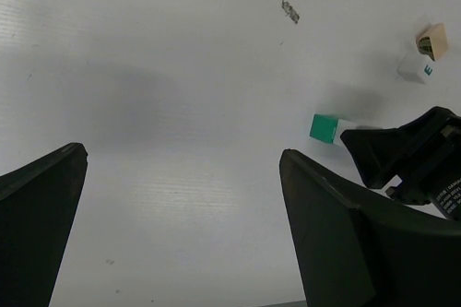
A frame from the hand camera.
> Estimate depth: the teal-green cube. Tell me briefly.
It's about 44.0 centimetres away.
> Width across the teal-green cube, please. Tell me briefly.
I'd say 3.1 centimetres.
